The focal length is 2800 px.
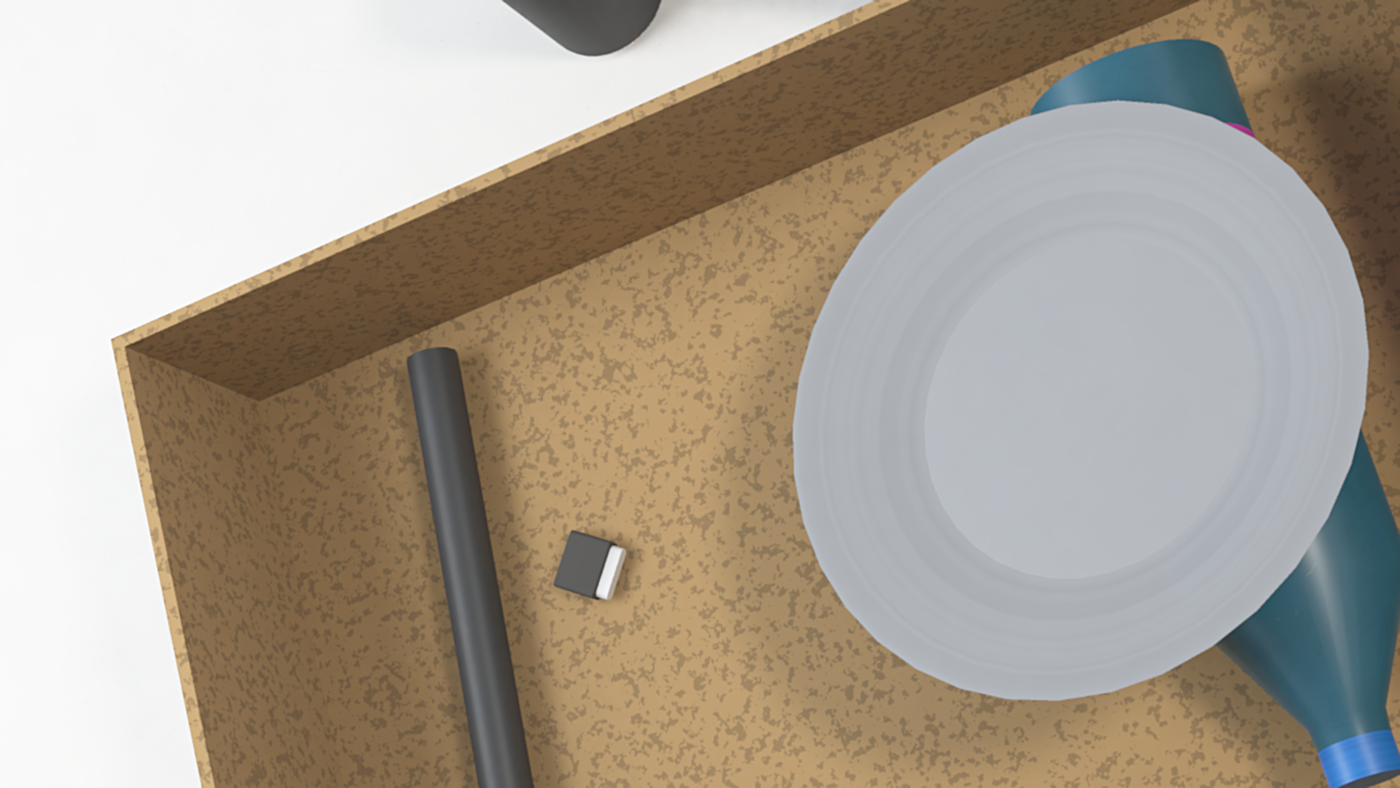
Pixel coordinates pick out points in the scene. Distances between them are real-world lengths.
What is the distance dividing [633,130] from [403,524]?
0.247m

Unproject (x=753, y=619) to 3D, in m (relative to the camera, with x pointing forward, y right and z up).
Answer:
(1.268, 0.024, -0.102)

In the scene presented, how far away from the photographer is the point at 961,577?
1.131m

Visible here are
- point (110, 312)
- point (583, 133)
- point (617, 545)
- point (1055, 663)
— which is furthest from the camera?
point (110, 312)

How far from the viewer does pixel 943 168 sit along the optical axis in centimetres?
117.8

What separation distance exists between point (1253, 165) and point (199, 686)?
51.1cm

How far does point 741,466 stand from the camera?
4.221ft

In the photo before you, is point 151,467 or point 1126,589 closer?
point 1126,589

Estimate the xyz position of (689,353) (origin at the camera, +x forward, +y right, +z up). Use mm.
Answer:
(1310, -5, 19)

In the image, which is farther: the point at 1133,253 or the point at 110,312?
the point at 110,312

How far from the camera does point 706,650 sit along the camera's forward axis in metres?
1.273

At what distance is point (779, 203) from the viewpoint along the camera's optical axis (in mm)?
1309

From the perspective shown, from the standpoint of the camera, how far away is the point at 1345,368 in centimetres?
105.7

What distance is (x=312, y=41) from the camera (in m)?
1.439

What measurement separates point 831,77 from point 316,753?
40.0 cm

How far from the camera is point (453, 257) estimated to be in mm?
1297

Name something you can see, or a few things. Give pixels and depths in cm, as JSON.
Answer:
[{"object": "plate", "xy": [1080, 400], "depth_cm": 113.0}]

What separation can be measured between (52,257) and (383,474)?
0.245 m
